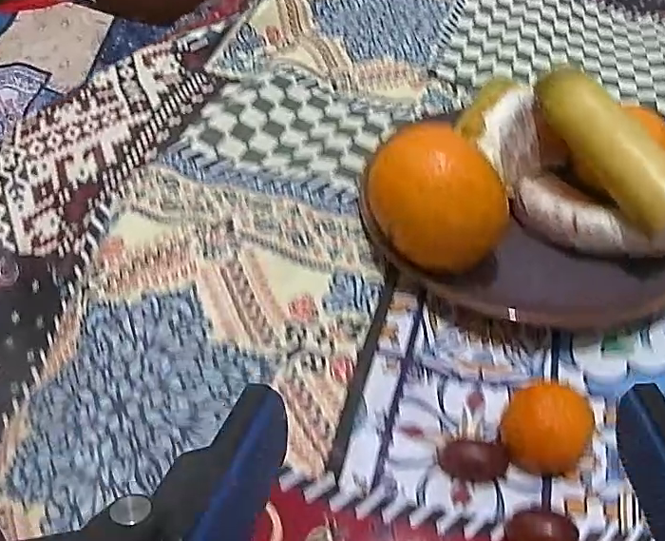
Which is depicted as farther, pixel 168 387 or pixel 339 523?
pixel 168 387

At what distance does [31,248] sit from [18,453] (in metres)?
0.140

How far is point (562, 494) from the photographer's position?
0.203 m

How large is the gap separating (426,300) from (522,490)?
0.329 feet

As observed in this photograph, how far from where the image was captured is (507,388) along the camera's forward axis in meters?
0.241

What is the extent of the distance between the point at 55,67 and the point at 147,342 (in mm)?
725

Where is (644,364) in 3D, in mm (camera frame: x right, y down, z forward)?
(138, 44, 234)

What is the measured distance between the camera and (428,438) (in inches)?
8.89

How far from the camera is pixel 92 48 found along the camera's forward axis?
818mm

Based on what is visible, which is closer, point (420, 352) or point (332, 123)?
point (420, 352)

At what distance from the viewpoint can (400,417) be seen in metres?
0.232

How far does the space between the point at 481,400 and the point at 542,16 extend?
39.6 centimetres

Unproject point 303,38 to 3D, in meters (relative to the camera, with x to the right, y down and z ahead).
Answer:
(-0.028, -0.182, 0.439)

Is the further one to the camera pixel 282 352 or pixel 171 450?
pixel 282 352

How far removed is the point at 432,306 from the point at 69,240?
207mm

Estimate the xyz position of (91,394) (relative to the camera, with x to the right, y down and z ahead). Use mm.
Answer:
(-102, 51, 227)

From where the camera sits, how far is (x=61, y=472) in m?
0.207

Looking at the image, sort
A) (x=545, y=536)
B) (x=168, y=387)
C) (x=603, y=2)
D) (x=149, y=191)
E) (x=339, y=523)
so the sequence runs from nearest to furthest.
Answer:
(x=545, y=536)
(x=339, y=523)
(x=168, y=387)
(x=149, y=191)
(x=603, y=2)

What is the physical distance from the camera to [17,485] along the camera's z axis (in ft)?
0.687

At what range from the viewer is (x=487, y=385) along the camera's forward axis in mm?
243

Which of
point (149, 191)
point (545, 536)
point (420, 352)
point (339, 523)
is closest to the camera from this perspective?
point (545, 536)

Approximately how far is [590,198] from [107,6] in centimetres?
88.4

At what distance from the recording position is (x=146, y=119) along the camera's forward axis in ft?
1.218
